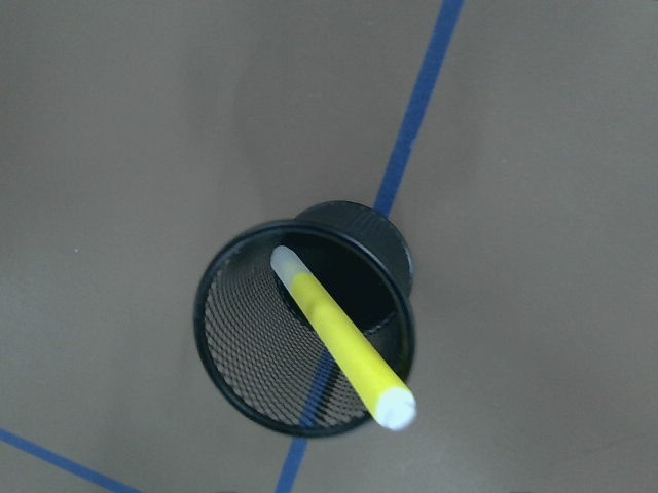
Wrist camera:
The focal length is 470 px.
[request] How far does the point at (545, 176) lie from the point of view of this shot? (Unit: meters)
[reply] 0.247
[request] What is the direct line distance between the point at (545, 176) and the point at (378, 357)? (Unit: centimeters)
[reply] 14.6
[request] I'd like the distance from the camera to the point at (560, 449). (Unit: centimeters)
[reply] 27.5
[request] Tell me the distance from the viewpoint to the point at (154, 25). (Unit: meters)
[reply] 0.273
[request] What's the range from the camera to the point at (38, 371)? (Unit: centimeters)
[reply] 34.0
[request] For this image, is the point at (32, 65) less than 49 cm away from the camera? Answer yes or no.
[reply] Yes.
